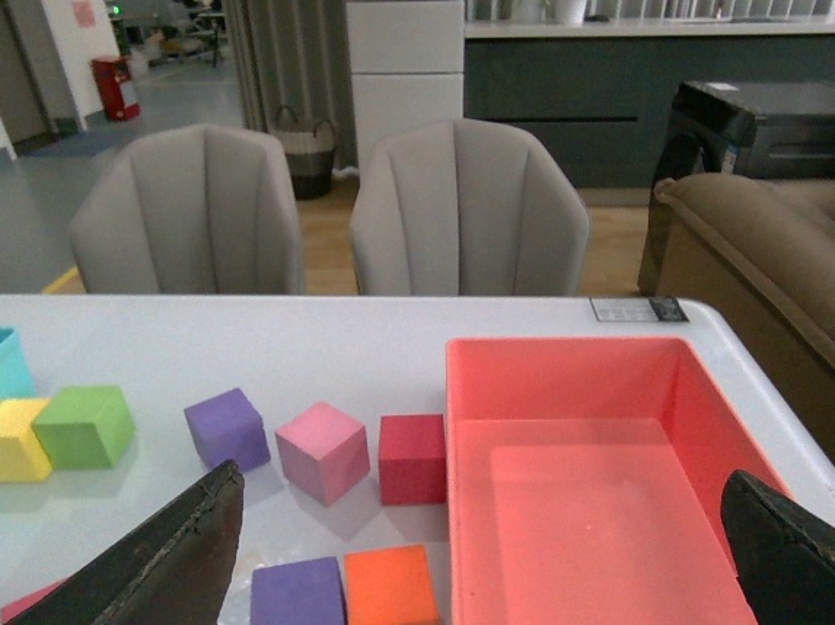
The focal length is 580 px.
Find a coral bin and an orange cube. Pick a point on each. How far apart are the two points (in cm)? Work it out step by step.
Coral bin: at (595, 447), depth ≈ 60.5 cm
Orange cube: at (394, 622), depth ≈ 38.2 cm
Gap across the image ≈ 21.0 cm
Depth gap = 60.5 − 38.2 = 22.3 cm
Distance = √(gap across the image² + depth gap²) = √(21.0² + 22.3²) = 30.6 cm
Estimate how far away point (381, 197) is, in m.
1.034
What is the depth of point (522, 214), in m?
1.087
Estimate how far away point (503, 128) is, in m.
1.073
